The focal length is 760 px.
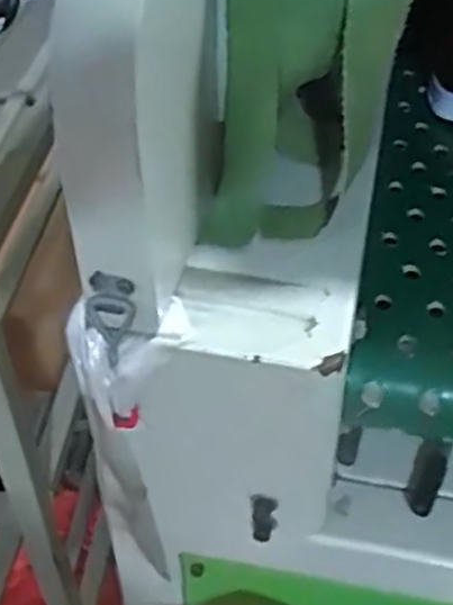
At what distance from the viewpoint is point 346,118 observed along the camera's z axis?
1.416 feet

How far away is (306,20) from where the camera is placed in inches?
16.38

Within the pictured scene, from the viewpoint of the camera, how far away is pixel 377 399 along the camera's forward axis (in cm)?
46.9

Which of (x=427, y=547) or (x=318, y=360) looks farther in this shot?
(x=427, y=547)

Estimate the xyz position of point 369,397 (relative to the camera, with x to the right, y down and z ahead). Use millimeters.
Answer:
(88, 57, 468)

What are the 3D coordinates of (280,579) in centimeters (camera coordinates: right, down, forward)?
(4.0, 19.3, 56.4)

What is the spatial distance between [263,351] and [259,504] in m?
0.128

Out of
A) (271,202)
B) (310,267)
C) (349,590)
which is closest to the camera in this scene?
(310,267)

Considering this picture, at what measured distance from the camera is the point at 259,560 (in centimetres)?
54.8

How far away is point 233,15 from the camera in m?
0.426

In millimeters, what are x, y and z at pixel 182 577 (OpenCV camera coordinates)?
(-30, 196, 583)

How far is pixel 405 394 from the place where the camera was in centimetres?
46.6

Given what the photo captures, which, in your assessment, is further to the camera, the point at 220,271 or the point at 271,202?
the point at 271,202

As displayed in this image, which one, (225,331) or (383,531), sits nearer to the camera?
(225,331)

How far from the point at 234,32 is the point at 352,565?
0.353 meters

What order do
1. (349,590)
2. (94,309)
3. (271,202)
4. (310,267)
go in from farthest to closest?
(349,590) → (271,202) → (310,267) → (94,309)

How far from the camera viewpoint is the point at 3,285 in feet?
2.264

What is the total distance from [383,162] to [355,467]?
23.7 centimetres

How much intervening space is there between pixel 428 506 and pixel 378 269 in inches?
6.34

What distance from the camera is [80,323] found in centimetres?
41.8

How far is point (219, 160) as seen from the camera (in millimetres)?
500

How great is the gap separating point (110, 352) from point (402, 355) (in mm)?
179

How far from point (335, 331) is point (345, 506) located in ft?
0.557
